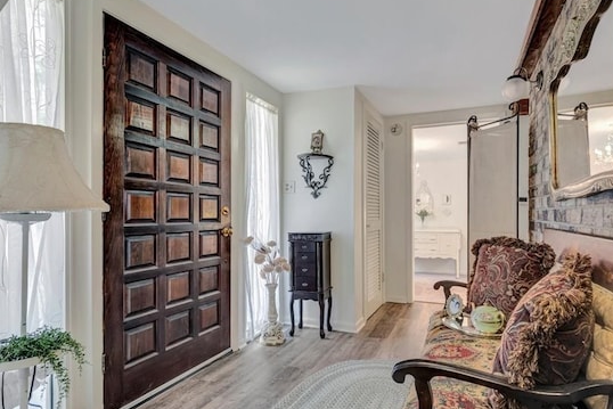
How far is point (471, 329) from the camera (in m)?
1.830
